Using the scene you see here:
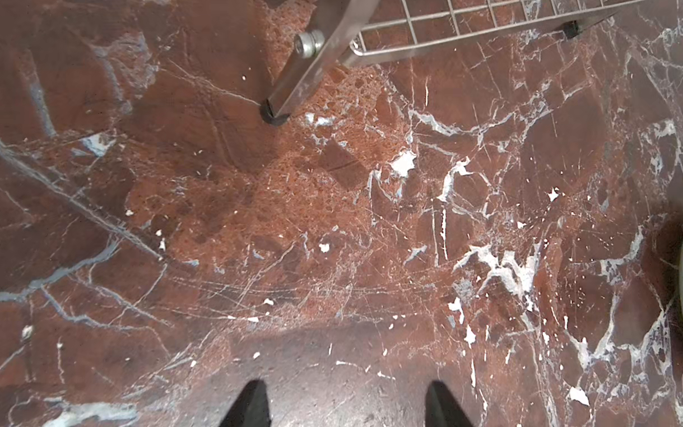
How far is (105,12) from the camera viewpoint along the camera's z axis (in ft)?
0.595

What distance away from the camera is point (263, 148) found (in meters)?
0.212

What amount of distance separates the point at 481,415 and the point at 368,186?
0.172 m

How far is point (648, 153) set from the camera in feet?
1.305

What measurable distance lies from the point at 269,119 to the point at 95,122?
0.272 ft

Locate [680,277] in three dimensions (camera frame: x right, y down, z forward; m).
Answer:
(0.346, 0.060, 0.377)

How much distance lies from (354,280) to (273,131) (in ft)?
0.316

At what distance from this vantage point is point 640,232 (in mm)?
379

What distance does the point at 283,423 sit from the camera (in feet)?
0.688

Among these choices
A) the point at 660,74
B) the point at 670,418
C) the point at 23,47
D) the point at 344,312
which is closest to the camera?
the point at 23,47

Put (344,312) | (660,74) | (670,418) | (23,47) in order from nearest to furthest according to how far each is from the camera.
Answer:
1. (23,47)
2. (344,312)
3. (670,418)
4. (660,74)

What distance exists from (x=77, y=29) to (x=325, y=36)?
0.130 metres

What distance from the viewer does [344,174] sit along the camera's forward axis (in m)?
0.233

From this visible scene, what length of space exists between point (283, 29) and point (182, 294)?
0.149 metres

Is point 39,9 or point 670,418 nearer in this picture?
point 39,9

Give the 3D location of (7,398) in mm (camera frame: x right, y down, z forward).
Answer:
(-135, 69, 162)

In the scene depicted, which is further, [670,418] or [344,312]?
[670,418]

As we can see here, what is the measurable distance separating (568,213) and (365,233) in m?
0.208

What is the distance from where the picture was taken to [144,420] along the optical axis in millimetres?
182

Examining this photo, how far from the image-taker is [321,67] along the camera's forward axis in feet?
0.487

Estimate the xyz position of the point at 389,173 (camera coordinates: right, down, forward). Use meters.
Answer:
(0.032, -0.025, 0.249)

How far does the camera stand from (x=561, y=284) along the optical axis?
1.041ft

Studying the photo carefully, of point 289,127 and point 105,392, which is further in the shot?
point 289,127
